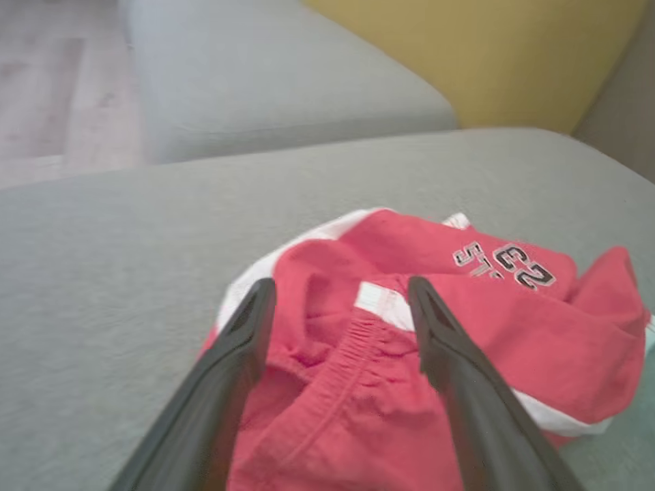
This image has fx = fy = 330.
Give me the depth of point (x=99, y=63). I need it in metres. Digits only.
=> 1.521
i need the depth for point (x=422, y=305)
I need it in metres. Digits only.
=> 0.090
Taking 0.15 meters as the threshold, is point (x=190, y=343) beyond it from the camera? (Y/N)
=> Y.
